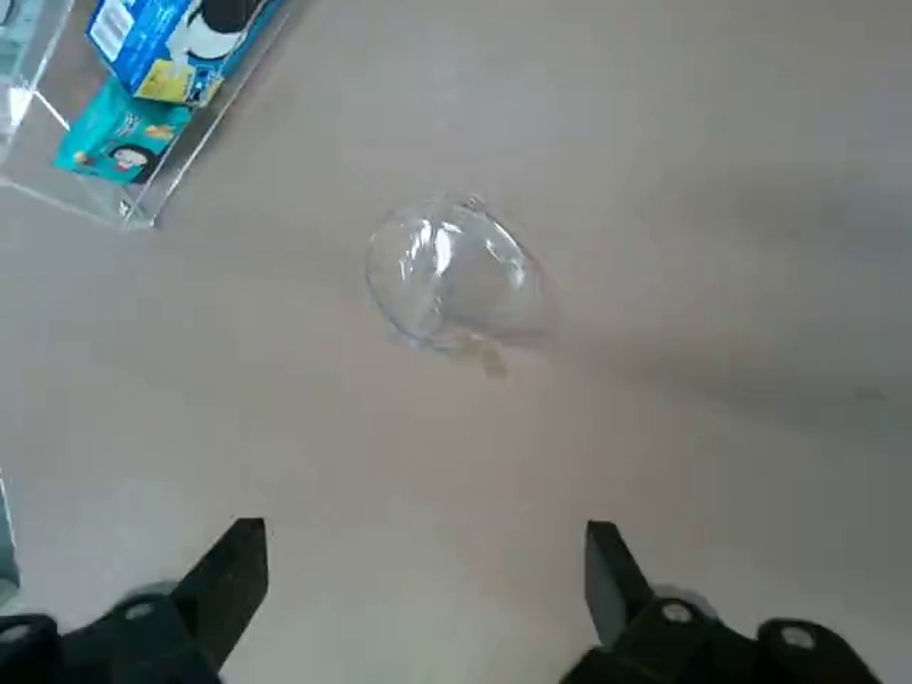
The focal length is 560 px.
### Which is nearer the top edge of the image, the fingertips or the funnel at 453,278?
the funnel at 453,278

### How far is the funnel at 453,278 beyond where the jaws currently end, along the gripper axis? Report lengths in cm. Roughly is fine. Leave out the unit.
26

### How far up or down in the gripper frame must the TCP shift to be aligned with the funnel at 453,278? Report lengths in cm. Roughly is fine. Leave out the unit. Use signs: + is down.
-7

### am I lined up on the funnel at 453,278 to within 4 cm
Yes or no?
no

